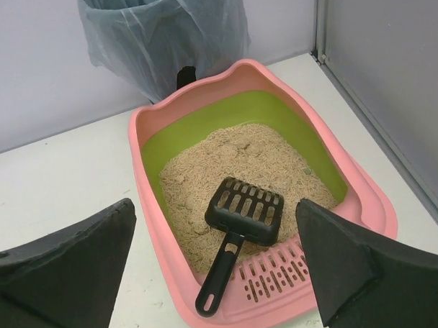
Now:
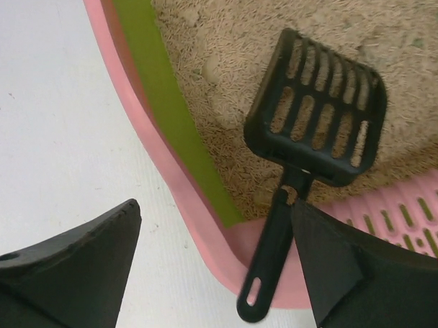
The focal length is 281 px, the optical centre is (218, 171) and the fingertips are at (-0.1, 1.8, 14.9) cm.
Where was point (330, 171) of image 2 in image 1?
[254, 231]
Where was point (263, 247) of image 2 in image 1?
[213, 274]
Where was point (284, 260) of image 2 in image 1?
[227, 282]
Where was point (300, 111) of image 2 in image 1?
[233, 200]
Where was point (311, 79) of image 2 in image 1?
[239, 188]
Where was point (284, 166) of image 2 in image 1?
[228, 233]
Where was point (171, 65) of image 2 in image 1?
[166, 203]
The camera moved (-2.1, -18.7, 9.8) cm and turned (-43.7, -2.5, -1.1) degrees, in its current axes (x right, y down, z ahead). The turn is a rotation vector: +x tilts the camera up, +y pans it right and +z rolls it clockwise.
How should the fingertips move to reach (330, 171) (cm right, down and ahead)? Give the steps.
In image 1: (254, 231)
Lens distortion: small
Without the rotation = (254, 231) rotated by (43.7, 2.5, 1.1) degrees = (275, -2)
Disparity in y = -2 - 171 = -173 px
Pixels from centre = -2 - 171 = -173 px
Depth = (focal length * move down - pixels from centre * move ahead) / disparity = (281 * (-18.7) - (-173) * 9.8) / (-173) = (-5254.7 - (-1695.4)) / (-173) = -3559.3 / (-173) = 20.6 cm
Right of the camera = (x - centre x) * depth / focal length = (330 - 218) * 20.6 / 281 = 8.2 cm
Down from the camera = (y - centre y) * depth / focal length = (171 - 171) * 20.6 / 281 = 0.0 cm
Offset = (right, down, depth) - fingertips = (8.2, 0.0, 20.6) - (-0.1, 1.8, 14.9) = (8.3, -1.8, 5.7) cm
Between the fingers? no
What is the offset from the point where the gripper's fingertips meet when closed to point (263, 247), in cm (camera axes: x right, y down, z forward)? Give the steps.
In image 1: (213, 274)
Lens distortion: small
Without the rotation = (213, 274) rotated by (43.7, 2.5, 1.1) degrees = (226, 48)
Disparity in y = 48 - 247 = -199 px
Pixels from centre = 48 - 171 = -123 px
Depth = (focal length * move down - pixels from centre * move ahead) / disparity = (281 * (-18.7) - (-123) * 9.8) / (-199) = (-5254.7 - (-1205.4)) / (-199) = -4049.3 / (-199) = 20.3 cm
Right of the camera = (x - centre x) * depth / focal length = (263 - 218) * 20.3 / 281 = 3.3 cm
Down from the camera = (y - centre y) * depth / focal length = (247 - 171) * 20.3 / 281 = 5.5 cm
Offset = (right, down, depth) - fingertips = (3.3, 5.5, 20.3) - (-0.1, 1.8, 14.9) = (3.4, 3.7, 5.4) cm
Between the fingers? no
